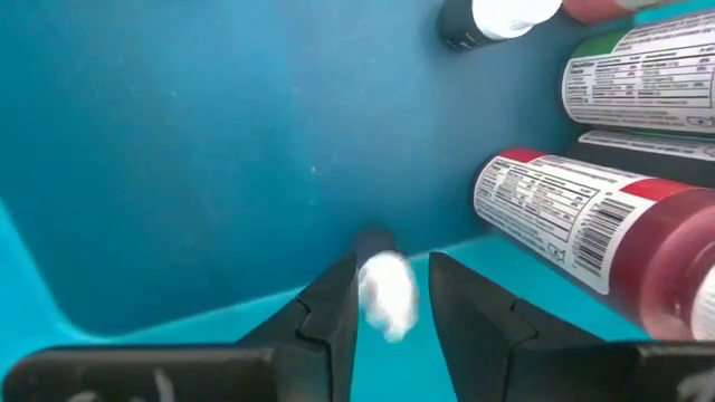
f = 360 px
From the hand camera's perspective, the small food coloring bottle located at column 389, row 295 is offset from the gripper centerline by 5mm down.
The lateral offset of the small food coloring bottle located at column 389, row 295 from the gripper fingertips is 2mm to the left.
